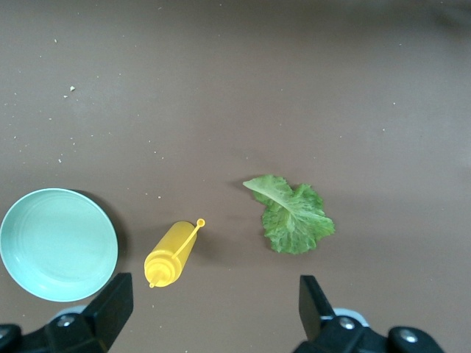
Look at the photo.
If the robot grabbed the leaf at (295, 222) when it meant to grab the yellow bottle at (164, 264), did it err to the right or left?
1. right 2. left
1.
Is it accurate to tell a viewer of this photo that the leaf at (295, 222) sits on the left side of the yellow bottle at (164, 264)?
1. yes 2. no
2.
